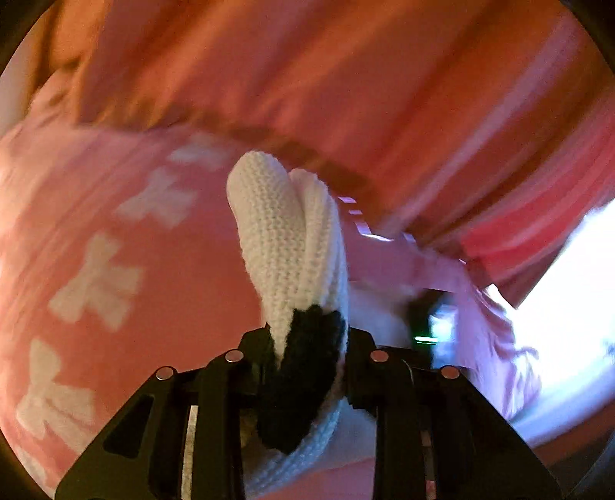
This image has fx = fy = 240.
The camera's distance to the surface at (273,358) comes out to 3.1 inches.
The difference in camera distance, the surface at (300,138) minus the surface at (103,221), is 8.3 inches.
The surface at (477,167) sits 15.7 inches from the camera.
The surface at (139,342) appears at a camera distance of 6.7 inches.
Between the surface at (270,75) and the surface at (316,157), the one lying at greater depth is the surface at (316,157).
